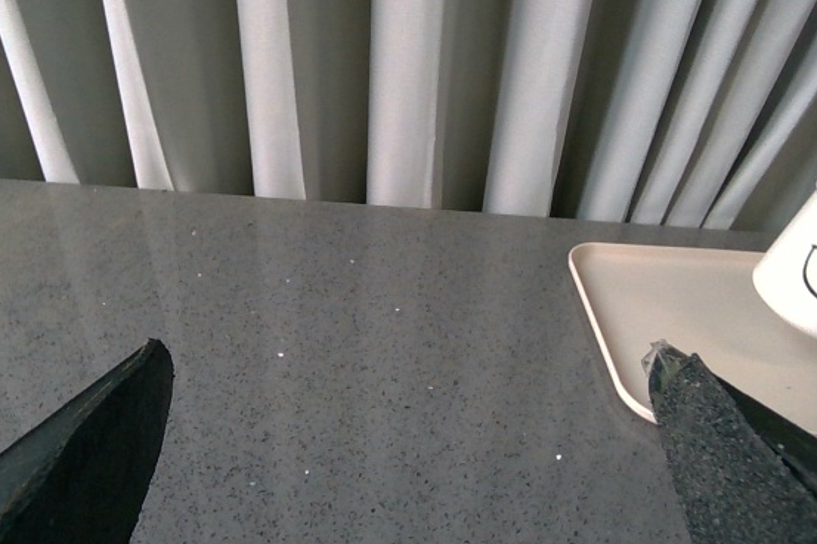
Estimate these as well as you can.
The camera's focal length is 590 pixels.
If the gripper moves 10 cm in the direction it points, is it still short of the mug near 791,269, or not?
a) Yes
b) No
a)
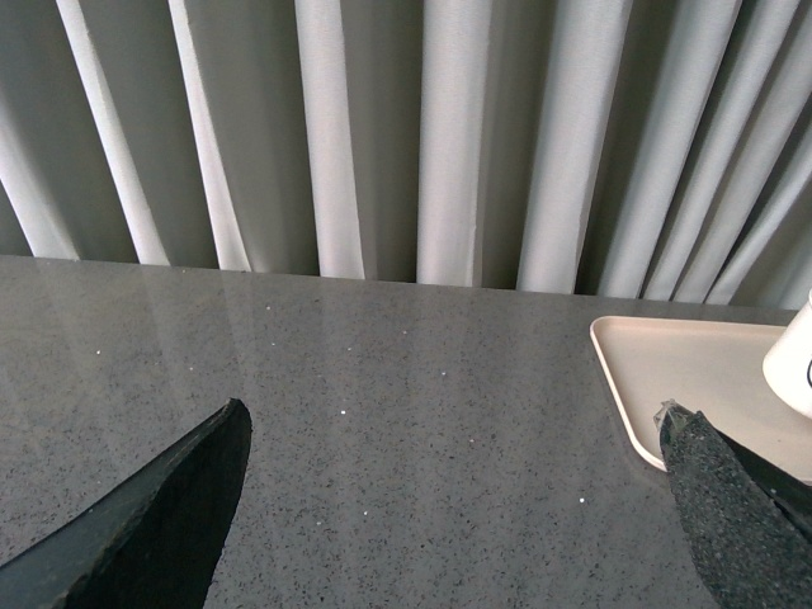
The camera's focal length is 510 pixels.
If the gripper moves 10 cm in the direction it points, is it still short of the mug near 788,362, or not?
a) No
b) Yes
b)
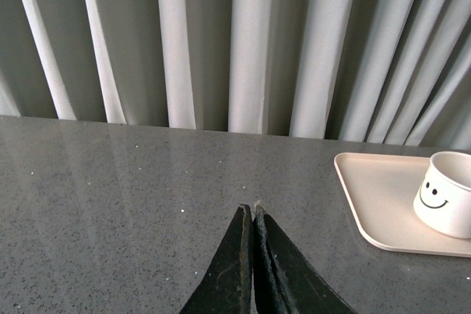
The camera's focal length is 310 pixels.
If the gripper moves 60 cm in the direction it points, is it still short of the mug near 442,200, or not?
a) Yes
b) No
b)
